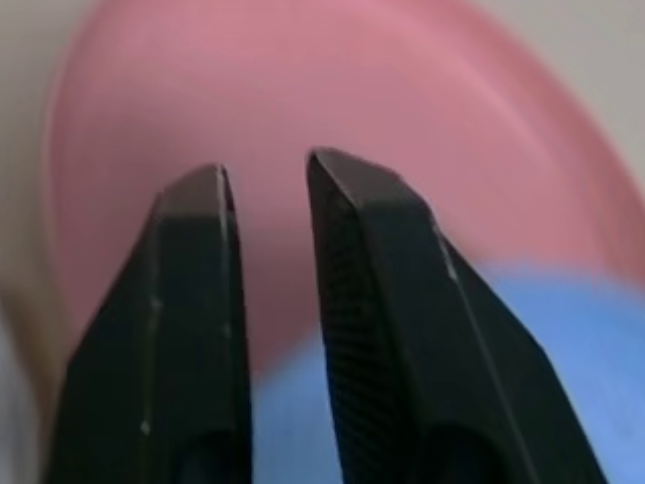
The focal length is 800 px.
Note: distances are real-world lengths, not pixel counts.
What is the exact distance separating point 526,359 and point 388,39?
21.3cm

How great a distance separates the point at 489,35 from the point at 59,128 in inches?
6.43

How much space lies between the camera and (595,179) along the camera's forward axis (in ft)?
0.941

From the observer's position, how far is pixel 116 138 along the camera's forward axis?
0.614 feet

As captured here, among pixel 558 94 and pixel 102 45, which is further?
pixel 558 94

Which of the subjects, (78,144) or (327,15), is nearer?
(78,144)

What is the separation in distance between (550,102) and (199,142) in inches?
5.30

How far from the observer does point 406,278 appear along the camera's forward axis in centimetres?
7.2

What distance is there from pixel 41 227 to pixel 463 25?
0.165 m

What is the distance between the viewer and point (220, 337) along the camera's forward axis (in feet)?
0.211

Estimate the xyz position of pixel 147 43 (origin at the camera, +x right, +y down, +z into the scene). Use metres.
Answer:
(-0.045, -0.052, 0.201)

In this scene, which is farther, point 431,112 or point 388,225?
point 431,112

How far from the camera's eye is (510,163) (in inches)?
11.20

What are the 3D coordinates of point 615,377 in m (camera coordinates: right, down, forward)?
(0.067, 0.031, 0.204)

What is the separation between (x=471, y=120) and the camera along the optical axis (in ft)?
0.928

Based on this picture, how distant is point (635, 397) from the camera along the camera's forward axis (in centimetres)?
20.7

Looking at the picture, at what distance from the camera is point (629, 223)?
11.10 inches
